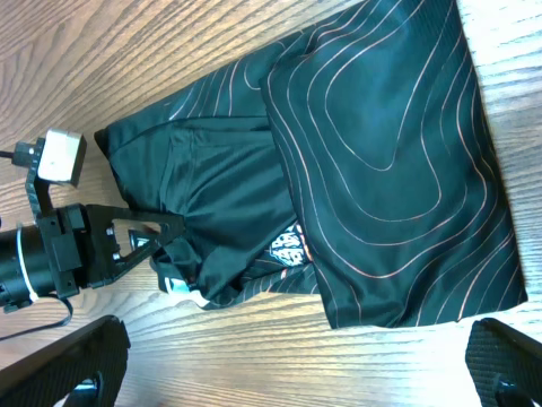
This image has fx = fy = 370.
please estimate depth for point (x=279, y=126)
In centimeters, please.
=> 24.6 centimeters
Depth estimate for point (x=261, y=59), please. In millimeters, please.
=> 252 millimeters
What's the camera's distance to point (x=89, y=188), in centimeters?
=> 41.4 centimeters
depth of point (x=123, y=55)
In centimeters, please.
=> 32.8 centimeters
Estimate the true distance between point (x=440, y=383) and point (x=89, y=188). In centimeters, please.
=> 39.1 centimeters
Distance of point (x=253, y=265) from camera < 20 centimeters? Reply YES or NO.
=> NO
